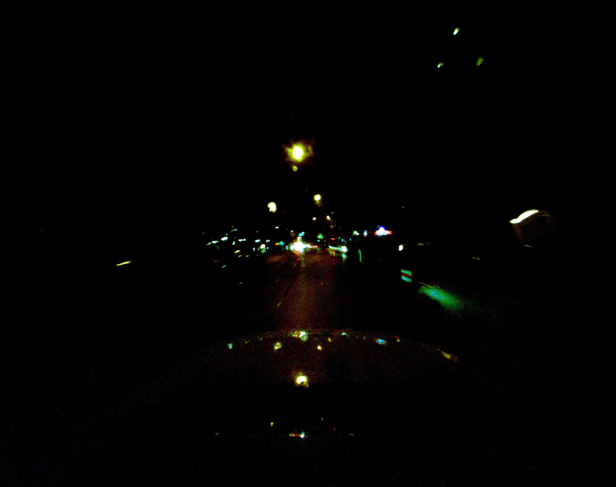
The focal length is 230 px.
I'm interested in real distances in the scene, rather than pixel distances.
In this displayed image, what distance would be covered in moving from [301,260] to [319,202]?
22201 millimetres

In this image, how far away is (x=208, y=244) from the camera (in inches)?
1255

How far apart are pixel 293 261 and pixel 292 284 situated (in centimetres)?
1092

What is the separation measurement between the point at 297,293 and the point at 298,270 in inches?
238

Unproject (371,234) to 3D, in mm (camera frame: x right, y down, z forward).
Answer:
(8487, -1033, 33145)

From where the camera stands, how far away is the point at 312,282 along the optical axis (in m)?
8.84

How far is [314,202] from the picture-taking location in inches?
1837

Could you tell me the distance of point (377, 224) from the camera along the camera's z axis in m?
33.0

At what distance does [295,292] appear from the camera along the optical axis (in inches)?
286

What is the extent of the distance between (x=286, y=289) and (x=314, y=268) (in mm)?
6241

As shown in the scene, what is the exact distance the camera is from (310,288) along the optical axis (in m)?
7.84

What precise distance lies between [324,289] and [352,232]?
3567cm

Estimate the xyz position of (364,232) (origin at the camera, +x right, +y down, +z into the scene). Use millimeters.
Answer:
(9187, -1694, 40204)

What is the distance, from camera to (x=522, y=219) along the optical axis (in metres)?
13.7

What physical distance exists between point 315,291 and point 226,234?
57809 mm

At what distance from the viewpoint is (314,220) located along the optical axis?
5481 centimetres

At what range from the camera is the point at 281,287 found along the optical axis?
797 centimetres

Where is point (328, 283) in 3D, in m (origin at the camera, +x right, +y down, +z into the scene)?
(0.59, 1.52, 8.54)
